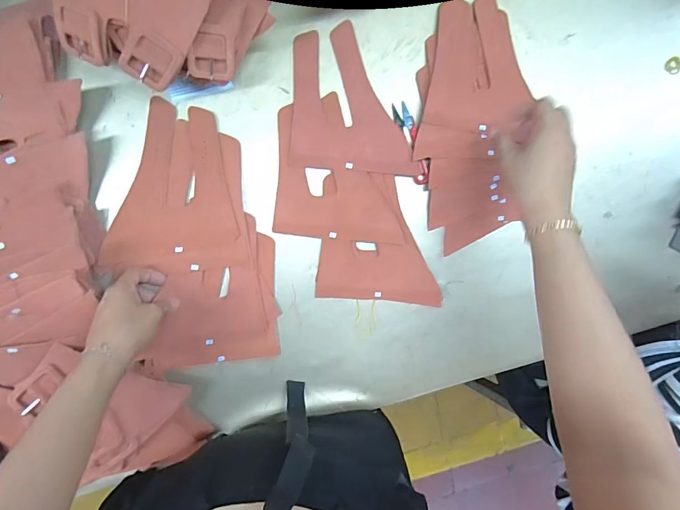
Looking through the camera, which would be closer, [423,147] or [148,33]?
[148,33]

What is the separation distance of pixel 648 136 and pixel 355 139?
0.398 meters

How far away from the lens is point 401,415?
4.204ft

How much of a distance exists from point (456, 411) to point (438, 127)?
1135 millimetres

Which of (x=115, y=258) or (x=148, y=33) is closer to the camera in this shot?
(x=148, y=33)

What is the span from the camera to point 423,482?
1288 millimetres

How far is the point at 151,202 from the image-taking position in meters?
0.451

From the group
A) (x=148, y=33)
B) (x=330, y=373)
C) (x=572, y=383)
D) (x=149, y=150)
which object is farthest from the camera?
(x=330, y=373)

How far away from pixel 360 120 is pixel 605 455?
40.0cm

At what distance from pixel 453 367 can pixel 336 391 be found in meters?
0.161

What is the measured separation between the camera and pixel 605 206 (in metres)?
0.520

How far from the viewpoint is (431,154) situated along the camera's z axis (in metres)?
0.475

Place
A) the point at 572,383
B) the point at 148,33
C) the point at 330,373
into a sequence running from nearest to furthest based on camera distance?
the point at 572,383, the point at 148,33, the point at 330,373

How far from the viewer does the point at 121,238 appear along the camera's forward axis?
45.1 centimetres

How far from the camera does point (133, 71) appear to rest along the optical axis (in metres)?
0.390

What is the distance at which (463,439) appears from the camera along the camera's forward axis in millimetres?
1331

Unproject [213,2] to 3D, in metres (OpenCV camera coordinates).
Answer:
(-0.119, -0.237, 0.368)

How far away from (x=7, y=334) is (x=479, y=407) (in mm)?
1318

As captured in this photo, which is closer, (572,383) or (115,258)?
(572,383)

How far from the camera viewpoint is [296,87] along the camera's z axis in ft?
1.518

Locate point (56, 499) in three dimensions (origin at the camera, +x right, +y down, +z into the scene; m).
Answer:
(-0.203, 0.175, 0.281)

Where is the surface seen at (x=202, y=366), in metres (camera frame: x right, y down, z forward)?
(-0.169, 0.137, 0.482)

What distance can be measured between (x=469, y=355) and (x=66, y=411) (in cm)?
44.6
